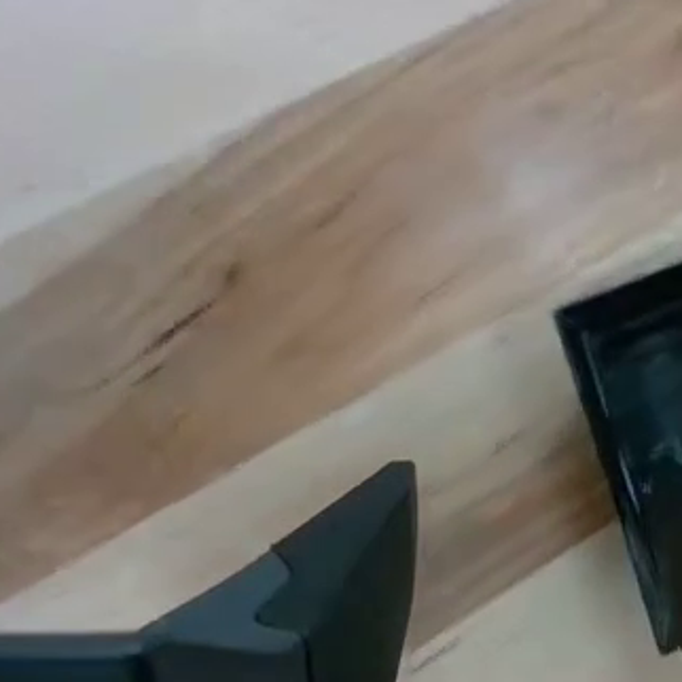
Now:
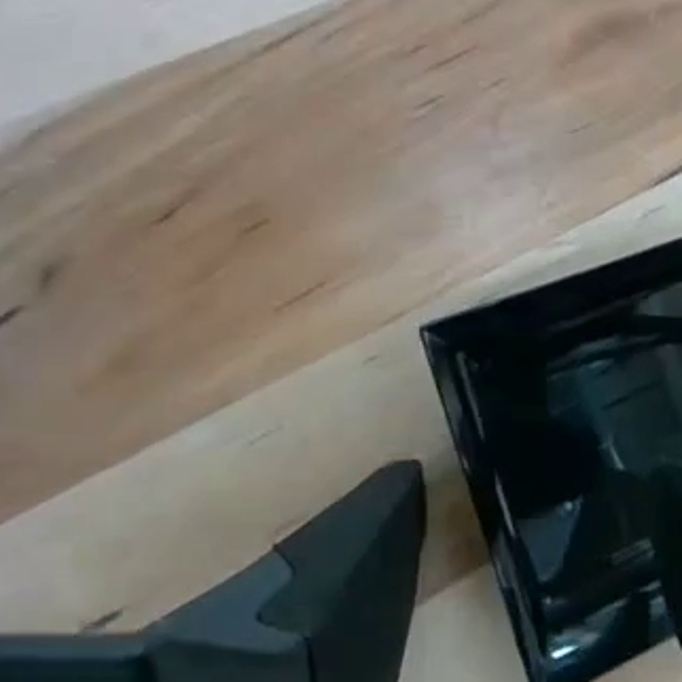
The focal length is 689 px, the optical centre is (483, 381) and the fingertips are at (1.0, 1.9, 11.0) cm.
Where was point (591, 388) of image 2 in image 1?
out of view
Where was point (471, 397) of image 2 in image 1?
[594, 374]
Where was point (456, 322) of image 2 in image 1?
[585, 305]
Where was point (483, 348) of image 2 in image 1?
[609, 326]
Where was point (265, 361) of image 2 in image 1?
[413, 344]
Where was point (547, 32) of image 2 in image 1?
[652, 35]
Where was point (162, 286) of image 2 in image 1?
[323, 282]
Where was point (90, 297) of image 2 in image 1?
[265, 293]
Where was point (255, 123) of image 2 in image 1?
[396, 136]
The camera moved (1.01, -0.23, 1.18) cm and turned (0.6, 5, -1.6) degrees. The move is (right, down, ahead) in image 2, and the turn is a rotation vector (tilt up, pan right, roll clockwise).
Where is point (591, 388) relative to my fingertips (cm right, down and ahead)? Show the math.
Same point in image 1: out of view, so can't triangulate
Depth by eye ~ 10.4 cm
Right of the camera = (x - centre x) * depth / focal length = (591 - 483) * 10.4 / 689 = 1.6 cm
Down from the camera = (y - centre y) * depth / focal length = (388 - 381) * 10.4 / 689 = 0.1 cm
From the fingertips = (right, down, depth) - fingertips = (1.6, 0.1, 10.4) - (1.0, 1.9, 11.0) = (0.6, -1.8, -0.6) cm
Is that point where the fingertips would close? no
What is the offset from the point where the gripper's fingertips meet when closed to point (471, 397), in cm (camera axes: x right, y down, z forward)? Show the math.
Same point in image 1: (594, 374)
Lens distortion: small
Without the rotation = (594, 374) rotated by (-0.6, -5, 1.6) degrees = (533, 383)
Shift in x = 533 - 471 = 62 px
Pixels from centre = 533 - 483 = 50 px
Depth = (focal length * move right - pixels from centre * move ahead) / shift = (689 * 1.01 - 50 * 1.18) / 62 = (695.89 - 59) / 62 = 636.89 / 62 = 10.3 cm
Right of the camera = (x - centre x) * depth / focal length = (471 - 483) * 10.3 / 689 = -0.2 cm
Down from the camera = (y - centre y) * depth / focal length = (397 - 381) * 10.3 / 689 = 0.2 cm
From the fingertips = (right, down, depth) - fingertips = (-0.2, 0.2, 10.3) - (1.0, 1.9, 11.0) = (-1.2, -1.7, -0.7) cm
Is that point where the fingertips would close? maybe
